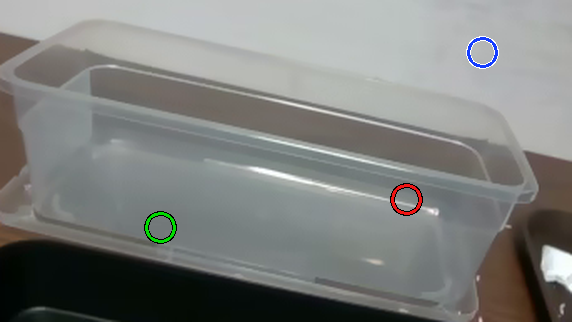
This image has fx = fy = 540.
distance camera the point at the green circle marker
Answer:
The depth is 358 millimetres.
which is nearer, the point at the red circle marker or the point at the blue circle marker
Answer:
The point at the red circle marker sits closer.
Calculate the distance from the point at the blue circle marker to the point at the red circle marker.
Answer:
roughly 316 millimetres
